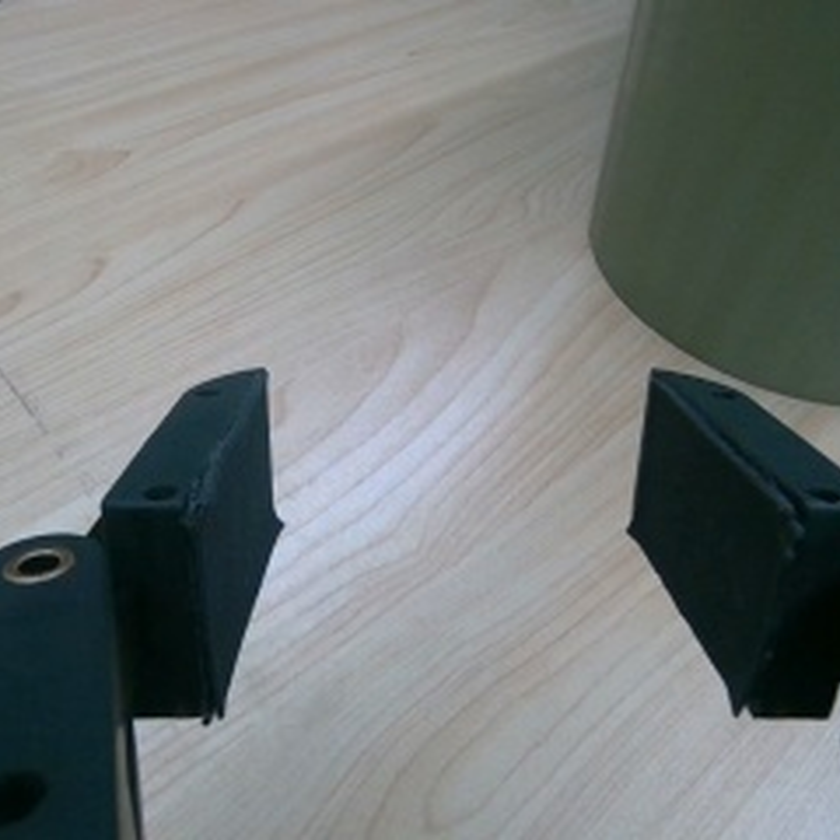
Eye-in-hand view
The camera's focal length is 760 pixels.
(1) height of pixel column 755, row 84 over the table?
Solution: 4 inches
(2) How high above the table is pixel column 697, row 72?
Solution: 4 inches
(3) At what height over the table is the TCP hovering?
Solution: 4 inches
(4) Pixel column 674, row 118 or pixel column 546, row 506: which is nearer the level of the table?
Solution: pixel column 546, row 506
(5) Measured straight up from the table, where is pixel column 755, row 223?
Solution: 2 inches
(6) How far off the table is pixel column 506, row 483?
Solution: 0 inches
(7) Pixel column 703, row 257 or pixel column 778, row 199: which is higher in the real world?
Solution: pixel column 778, row 199
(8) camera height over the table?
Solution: 7 inches
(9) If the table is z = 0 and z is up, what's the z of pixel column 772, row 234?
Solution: 2 inches
